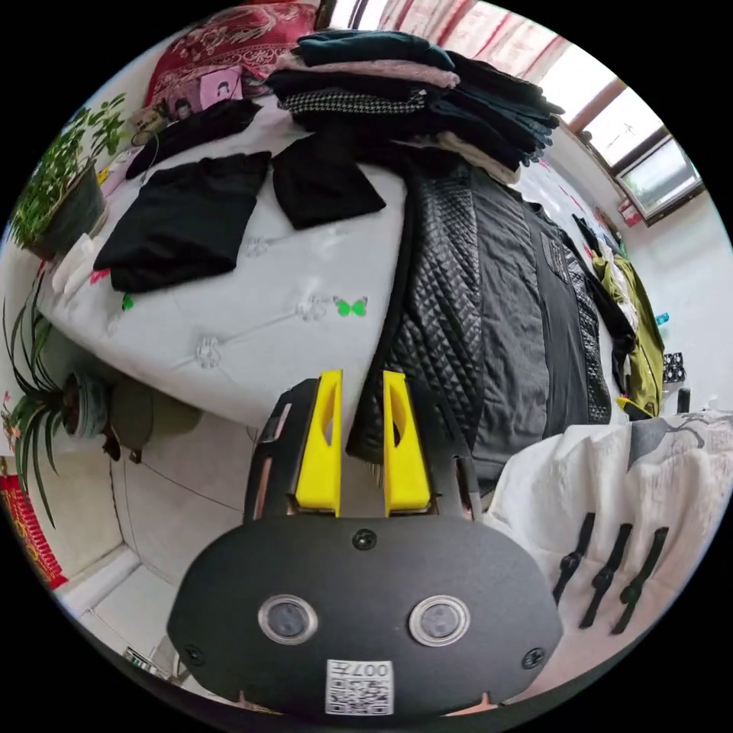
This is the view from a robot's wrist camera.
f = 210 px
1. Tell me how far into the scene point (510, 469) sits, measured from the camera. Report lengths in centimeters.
25.2 centimetres
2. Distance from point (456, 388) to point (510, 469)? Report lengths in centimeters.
15.3 centimetres
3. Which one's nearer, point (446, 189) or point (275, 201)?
point (275, 201)
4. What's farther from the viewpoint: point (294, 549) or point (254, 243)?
point (254, 243)
